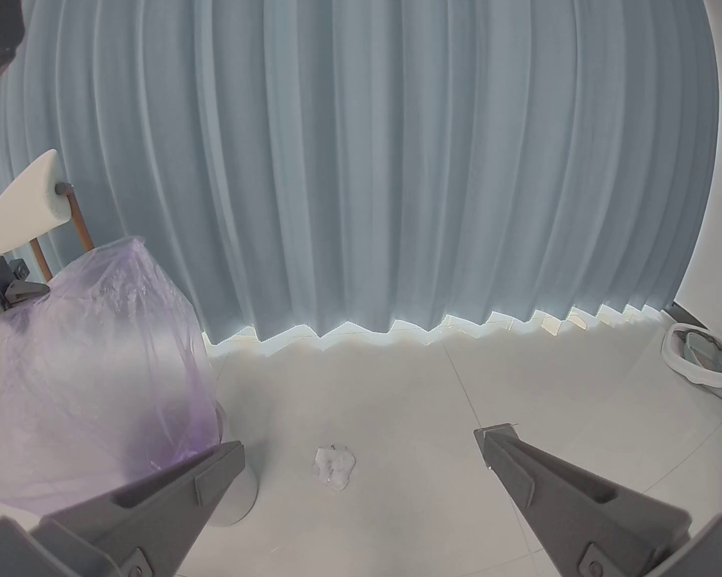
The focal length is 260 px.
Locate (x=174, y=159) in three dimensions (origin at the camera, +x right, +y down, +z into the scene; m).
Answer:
(-0.534, -0.380, 0.623)

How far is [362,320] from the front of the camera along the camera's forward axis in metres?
0.943

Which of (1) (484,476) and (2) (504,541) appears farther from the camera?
(1) (484,476)

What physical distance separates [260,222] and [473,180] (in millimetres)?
653

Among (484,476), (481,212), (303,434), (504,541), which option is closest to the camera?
(504,541)

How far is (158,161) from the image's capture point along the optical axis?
1.943 ft

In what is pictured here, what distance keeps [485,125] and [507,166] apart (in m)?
0.139

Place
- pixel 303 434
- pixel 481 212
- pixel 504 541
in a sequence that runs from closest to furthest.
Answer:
pixel 504 541, pixel 303 434, pixel 481 212

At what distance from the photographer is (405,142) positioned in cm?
66.5

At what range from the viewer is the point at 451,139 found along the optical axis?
637 millimetres

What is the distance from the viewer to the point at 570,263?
819 mm

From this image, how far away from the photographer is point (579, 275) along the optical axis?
0.828 metres

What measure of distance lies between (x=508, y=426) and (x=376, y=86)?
93.9 cm

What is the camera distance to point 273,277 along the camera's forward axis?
33.74 inches

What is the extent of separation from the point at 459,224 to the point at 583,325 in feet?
2.507

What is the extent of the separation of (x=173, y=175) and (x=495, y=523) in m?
1.185

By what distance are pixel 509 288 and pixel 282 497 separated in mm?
966

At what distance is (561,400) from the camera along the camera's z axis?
0.618 metres

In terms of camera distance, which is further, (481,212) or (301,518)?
(481,212)

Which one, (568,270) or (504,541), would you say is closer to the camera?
(504,541)

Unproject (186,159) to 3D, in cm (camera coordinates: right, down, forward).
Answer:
(-51.0, -38.7, 64.9)

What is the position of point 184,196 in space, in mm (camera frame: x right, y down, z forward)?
(-525, -283, 678)

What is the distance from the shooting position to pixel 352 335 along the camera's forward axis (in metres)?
0.974
